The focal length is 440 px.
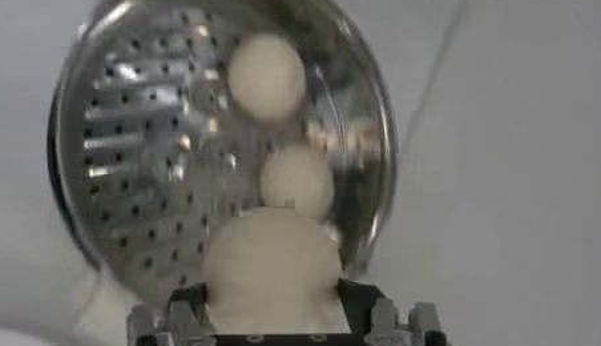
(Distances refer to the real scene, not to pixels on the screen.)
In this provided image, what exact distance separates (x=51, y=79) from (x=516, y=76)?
1.977ft

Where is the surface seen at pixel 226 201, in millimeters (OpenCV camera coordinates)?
(-70, 27, 405)

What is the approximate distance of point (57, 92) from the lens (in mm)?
318

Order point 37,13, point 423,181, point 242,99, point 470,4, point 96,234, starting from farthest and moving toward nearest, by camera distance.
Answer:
point 470,4 > point 423,181 > point 37,13 > point 242,99 > point 96,234

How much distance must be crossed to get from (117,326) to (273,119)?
0.233 meters

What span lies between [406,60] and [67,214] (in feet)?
1.998

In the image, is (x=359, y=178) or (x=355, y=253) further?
(x=359, y=178)

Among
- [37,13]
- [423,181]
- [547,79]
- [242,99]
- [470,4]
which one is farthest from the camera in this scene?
[470,4]

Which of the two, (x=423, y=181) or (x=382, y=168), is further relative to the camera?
(x=423, y=181)

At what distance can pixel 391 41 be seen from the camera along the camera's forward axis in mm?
747

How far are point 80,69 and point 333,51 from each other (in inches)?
9.08

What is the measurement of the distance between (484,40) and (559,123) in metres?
0.247

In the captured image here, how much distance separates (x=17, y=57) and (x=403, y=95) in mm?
562

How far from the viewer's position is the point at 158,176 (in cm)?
37.2

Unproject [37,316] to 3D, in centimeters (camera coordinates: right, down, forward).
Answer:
(-27.8, 15.1, 42.9)

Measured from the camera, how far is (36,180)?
443mm

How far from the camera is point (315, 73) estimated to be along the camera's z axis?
45.9cm

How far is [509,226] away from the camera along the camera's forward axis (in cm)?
52.2

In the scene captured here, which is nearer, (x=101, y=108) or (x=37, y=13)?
(x=101, y=108)

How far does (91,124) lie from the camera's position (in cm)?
34.1

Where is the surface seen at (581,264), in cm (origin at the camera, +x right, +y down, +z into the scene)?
(26.7, 8.8, 44.1)

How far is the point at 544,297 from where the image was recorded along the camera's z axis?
0.449 m

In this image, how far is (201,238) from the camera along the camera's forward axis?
386 mm
